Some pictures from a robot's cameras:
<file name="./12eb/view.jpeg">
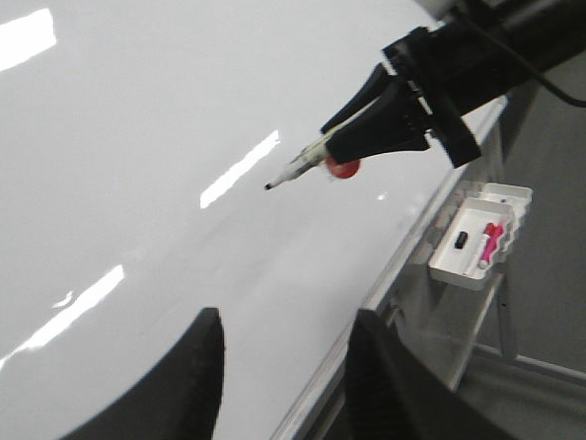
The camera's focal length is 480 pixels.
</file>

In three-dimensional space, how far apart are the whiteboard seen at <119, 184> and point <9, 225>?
9.6 cm
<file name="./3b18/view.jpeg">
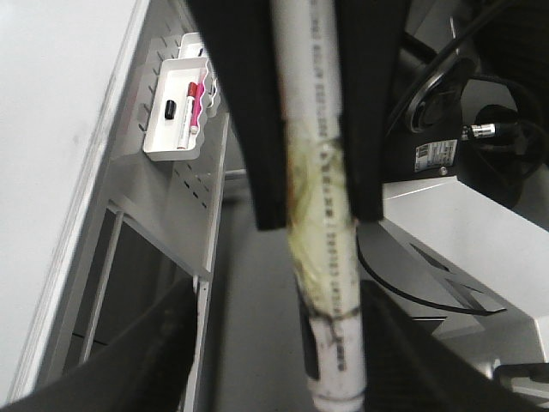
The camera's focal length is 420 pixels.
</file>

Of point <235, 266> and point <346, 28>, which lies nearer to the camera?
point <346, 28>
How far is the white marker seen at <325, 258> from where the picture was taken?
9.0 cm
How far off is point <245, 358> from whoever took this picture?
116.5 cm
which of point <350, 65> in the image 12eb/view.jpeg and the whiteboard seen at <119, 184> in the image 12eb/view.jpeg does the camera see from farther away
point <350, 65> in the image 12eb/view.jpeg
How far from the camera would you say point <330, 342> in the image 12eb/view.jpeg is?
52.3 cm
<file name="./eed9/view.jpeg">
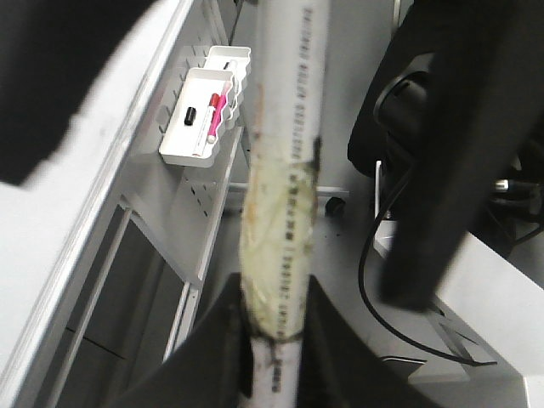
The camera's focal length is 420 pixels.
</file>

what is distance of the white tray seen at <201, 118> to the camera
71.6 cm
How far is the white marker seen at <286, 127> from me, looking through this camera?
8.8 cm
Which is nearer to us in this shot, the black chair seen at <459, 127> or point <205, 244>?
the black chair seen at <459, 127>
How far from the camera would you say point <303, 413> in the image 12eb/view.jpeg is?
47.4 cm
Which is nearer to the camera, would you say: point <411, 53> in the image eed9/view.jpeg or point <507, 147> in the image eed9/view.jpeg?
point <507, 147> in the image eed9/view.jpeg
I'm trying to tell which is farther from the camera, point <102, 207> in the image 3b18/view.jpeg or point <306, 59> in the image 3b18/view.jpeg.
point <102, 207> in the image 3b18/view.jpeg
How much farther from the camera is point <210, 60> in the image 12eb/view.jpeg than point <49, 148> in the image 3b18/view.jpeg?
9.5 cm
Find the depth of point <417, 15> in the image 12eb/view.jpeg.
81.8 cm
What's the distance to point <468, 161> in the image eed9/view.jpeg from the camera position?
7.0 cm
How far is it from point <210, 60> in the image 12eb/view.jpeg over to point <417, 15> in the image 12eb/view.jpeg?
44.1 cm
